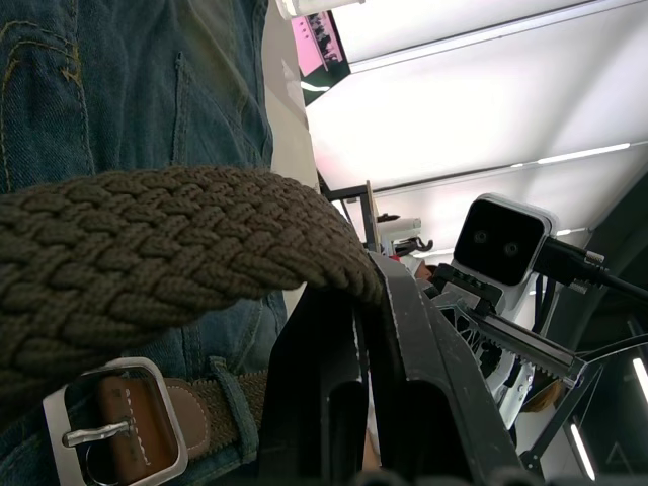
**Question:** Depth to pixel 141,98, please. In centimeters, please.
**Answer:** 21.8 cm.

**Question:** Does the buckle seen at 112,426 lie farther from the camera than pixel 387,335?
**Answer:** Yes.

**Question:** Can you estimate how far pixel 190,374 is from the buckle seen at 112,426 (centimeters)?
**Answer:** 6.8 cm.

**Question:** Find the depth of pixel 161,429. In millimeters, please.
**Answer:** 145 mm.

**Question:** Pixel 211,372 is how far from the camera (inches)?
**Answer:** 8.1 in.

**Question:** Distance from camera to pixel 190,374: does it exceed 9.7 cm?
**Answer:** Yes.

